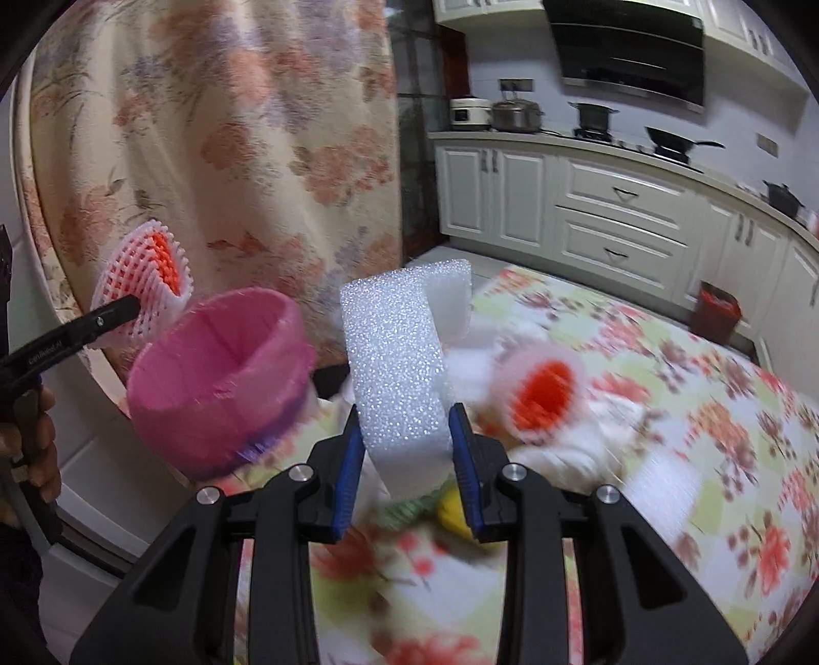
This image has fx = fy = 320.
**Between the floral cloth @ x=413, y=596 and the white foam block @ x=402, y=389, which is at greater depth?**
I'd go with the floral cloth.

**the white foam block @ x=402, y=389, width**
About 1.3 inches.

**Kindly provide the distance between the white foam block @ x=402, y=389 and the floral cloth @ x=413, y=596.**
Somewhere around 7.0 inches.

